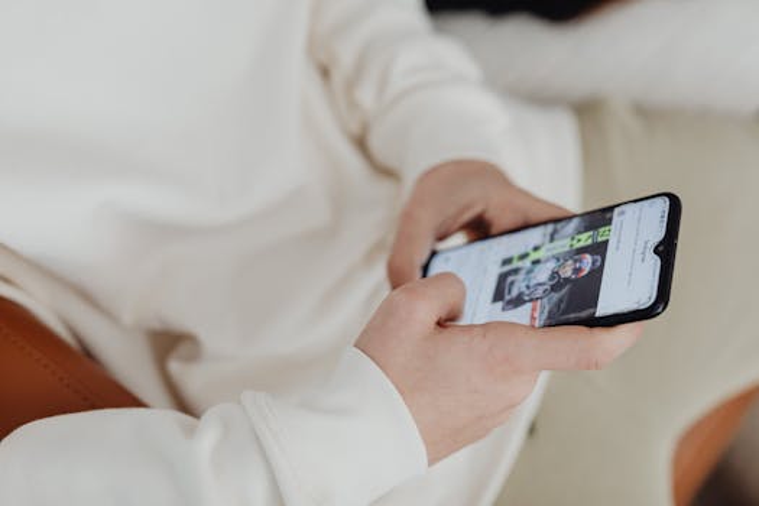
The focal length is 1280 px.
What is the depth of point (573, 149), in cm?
92.3
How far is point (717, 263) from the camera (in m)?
0.867
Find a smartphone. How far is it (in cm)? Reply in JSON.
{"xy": [571, 268], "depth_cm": 68.8}
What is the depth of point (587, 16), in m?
1.019
